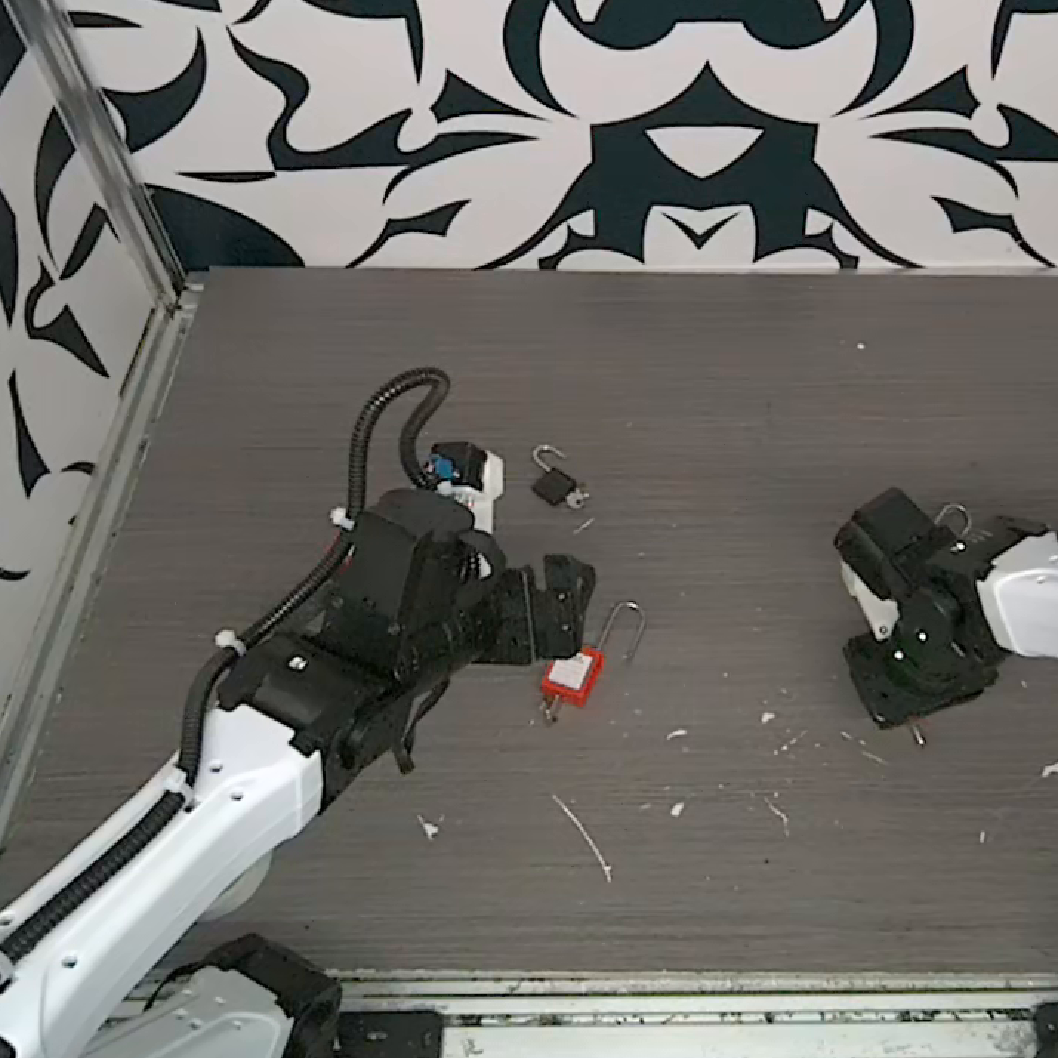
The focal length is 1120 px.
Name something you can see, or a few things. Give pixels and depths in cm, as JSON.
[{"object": "small black padlock", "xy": [554, 484], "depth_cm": 106.6}]
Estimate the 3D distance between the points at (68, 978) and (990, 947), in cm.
62.4
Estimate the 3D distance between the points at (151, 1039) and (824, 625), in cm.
59.1
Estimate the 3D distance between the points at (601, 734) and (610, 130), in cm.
59.6
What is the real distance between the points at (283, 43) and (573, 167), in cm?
30.7
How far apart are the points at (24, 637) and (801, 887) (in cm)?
72.1
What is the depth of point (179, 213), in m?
1.232
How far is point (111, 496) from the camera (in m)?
1.105
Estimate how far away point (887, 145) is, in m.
1.175
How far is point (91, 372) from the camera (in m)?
1.157
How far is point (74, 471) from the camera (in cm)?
110.0
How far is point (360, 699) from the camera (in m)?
0.575
